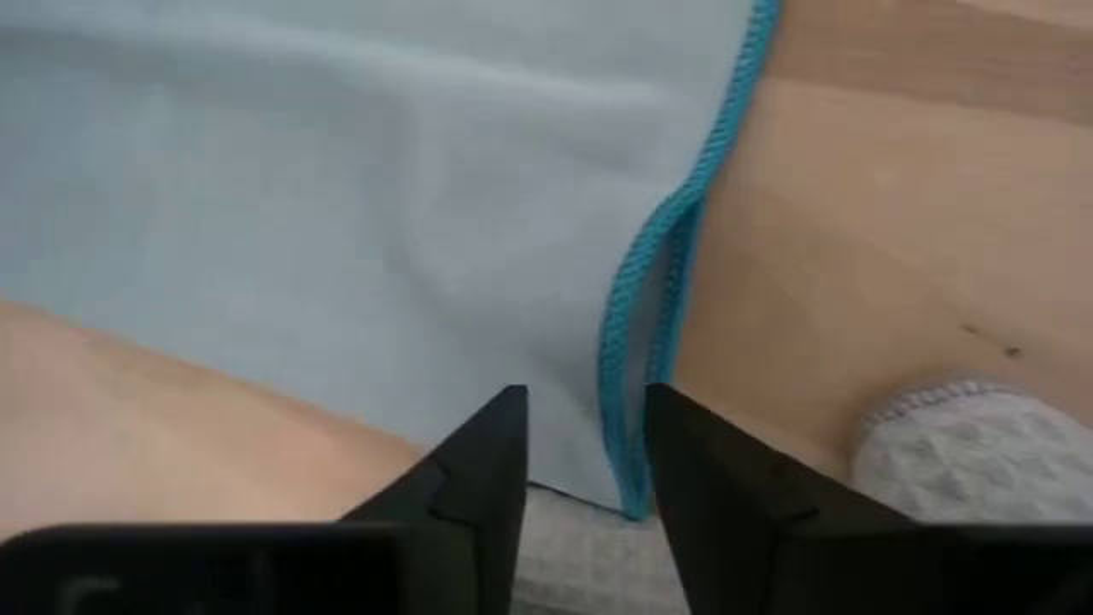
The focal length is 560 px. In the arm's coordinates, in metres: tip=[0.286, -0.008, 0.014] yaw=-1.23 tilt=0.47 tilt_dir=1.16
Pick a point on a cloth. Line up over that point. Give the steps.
Cloth: pixel (335, 188)
Going straight down, the gripper lands at: (617, 387)
Error right in the picture ~ -0.086 m
Error up in the picture ~ 0.053 m
Picture right, in the arm's axes = (cos(yaw), sin(yaw)) = (cos(-1.23), sin(-1.23)) = (0.334, -0.942)
Picture up, in the arm's axes = (-sin(yaw), cos(yaw)) = (0.942, 0.334)
Move = error right * picture right + error up * picture up = -0.086 * (0.334, -0.942) + 0.053 * (0.942, 0.334) = (0.021, 0.099) m
New position = tip + move = (0.286, -0.008) + (0.021, 0.099) = (0.307, 0.091) m
Distance to move = sqrt(0.021**2 + 0.099**2) = 0.101 m
Lined up before moving (within 0.02 m)? 0.101 >= 0.02, so no
